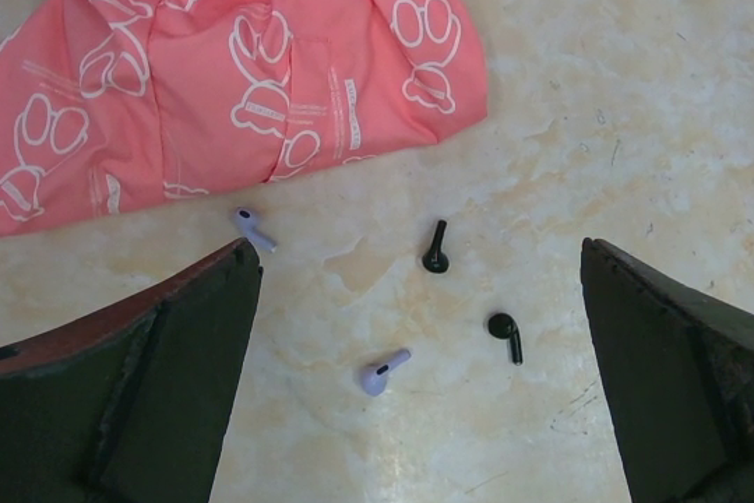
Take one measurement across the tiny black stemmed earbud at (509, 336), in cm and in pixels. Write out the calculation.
Actual span ≈ 2.8 cm
Opposite edges: (493, 315), (521, 351)
Span in pixels = √((521 − 493)² + (351 − 315)²) = 46 px
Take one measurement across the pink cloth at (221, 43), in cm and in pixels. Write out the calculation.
Actual span ≈ 24.5 cm
Opposite edges: (2, 43), (479, 43)
Span in pixels = 479 − 2 = 477 px
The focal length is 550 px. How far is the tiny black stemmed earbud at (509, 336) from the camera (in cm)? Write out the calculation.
Distance = focal length × actual span / span in pixels = 550 × 2.8 / 46 = 33.5 cm
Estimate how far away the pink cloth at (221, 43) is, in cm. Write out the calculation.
Distance = focal length × actual span / span in pixels = 550 × 24.5 / 477 = 28.2 cm
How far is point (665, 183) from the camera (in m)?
0.365
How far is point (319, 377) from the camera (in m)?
0.315
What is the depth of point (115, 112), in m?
0.256
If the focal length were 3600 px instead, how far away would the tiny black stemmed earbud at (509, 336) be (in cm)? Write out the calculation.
Distance = focal length × actual span / span in pixels = 3600 × 2.8 / 46 = 219.1 cm
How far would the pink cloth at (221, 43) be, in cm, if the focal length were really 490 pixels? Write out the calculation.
Distance = focal length × actual span / span in pixels = 490 × 24.5 / 477 = 25.2 cm
